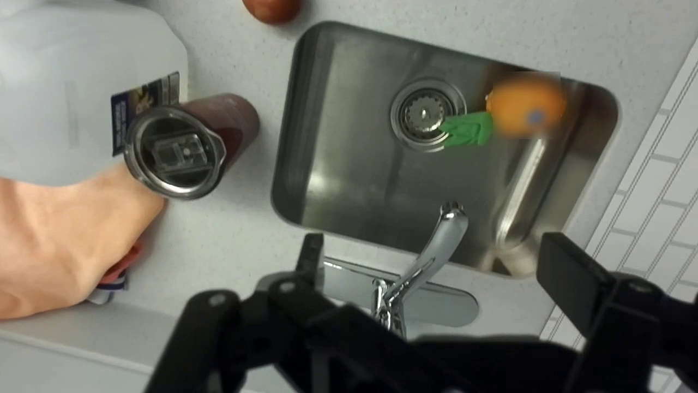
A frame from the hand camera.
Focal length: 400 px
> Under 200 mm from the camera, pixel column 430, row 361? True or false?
True
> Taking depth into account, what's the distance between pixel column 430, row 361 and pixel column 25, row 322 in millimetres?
679 mm
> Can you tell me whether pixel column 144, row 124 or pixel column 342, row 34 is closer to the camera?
Pixel column 144, row 124
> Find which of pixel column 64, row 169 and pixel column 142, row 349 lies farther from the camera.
Pixel column 142, row 349
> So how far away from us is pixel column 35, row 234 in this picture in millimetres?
514 mm
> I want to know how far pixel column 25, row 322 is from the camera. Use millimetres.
553 mm
